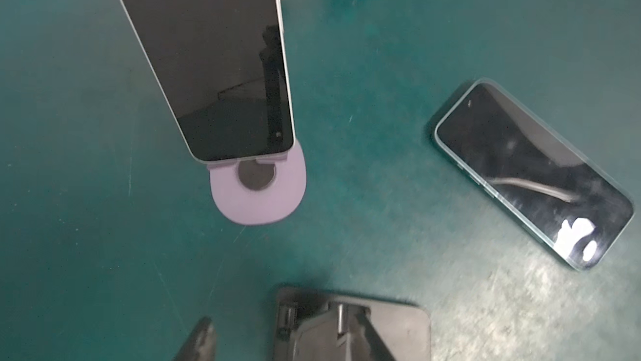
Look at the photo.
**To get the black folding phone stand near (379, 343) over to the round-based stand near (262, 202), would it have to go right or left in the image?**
Left

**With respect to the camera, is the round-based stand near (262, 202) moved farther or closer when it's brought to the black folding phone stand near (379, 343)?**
Closer

